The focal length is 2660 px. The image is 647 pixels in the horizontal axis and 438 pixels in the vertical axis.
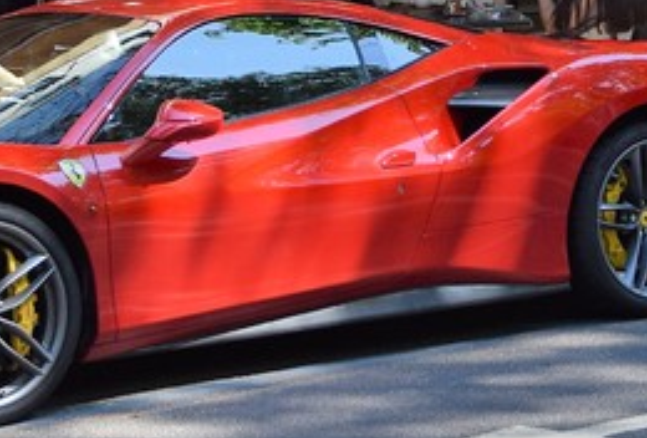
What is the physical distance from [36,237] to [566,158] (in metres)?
2.12

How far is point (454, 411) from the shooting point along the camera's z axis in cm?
808

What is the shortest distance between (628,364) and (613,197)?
95 centimetres

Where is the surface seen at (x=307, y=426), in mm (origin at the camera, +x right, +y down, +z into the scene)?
(-49, 615, 7929)

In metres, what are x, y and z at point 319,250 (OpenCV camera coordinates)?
(-0.01, 0.10, 8.65)

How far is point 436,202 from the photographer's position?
8.91 m

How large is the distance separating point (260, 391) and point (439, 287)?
0.87 meters

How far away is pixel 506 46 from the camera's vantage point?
30.8 ft

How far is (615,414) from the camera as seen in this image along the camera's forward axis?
7.97 meters

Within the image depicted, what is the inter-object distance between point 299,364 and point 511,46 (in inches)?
54.7

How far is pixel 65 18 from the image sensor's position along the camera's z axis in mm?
9050

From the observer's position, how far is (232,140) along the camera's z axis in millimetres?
8516

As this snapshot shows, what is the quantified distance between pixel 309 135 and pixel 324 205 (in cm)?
24

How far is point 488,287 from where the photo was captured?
931 centimetres

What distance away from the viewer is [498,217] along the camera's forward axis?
9075 mm

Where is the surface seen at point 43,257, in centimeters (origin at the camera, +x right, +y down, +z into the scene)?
(-85, 12, 807)

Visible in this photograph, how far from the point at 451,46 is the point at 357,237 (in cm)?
89

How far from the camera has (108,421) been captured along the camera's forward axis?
8.17 metres
